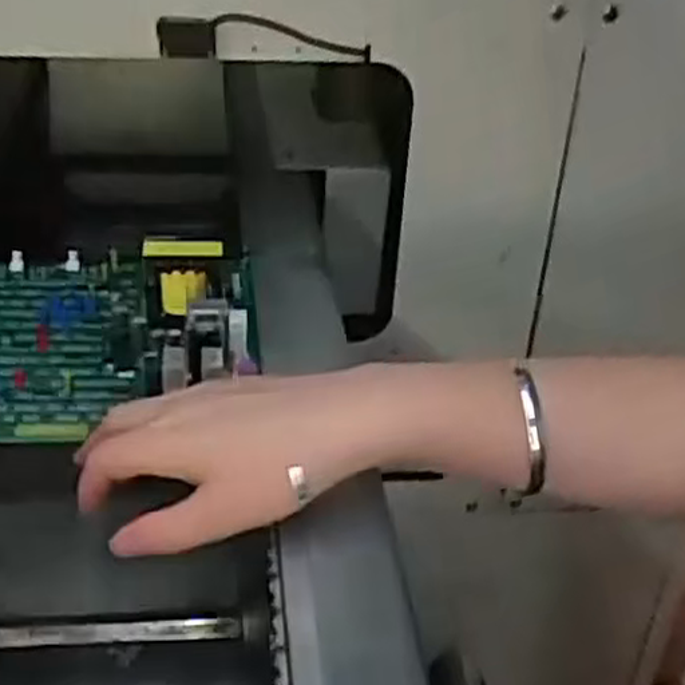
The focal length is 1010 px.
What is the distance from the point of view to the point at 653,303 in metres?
0.685

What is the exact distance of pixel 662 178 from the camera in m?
0.651

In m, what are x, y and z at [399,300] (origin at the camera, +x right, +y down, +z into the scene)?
(0.037, -0.027, 0.652)

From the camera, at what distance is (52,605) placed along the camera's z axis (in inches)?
20.18

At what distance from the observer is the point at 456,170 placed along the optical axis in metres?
0.625

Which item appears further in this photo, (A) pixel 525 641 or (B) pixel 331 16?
(A) pixel 525 641

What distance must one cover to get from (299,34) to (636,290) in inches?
11.47

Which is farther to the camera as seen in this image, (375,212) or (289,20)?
(375,212)

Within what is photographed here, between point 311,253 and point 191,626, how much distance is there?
0.251 meters

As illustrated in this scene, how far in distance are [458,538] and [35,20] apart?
484 millimetres

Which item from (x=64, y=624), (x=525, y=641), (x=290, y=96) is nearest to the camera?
(x=64, y=624)

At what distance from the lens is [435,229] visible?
641mm

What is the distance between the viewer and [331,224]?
0.751 meters

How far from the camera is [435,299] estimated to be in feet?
2.163

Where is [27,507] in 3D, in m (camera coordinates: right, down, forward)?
(-0.184, 0.097, 0.582)

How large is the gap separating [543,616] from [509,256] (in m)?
0.354

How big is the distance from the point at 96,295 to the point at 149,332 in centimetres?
7.1

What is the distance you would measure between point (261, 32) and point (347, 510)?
10.65 inches

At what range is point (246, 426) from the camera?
15.29 inches

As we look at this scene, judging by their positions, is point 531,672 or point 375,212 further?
point 531,672

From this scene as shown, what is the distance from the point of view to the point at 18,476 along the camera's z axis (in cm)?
57.4

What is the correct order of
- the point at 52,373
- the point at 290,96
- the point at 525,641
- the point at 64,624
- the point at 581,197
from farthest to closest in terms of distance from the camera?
the point at 525,641 > the point at 290,96 > the point at 581,197 > the point at 52,373 > the point at 64,624

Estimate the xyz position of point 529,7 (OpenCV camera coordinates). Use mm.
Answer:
(103, -186, 562)
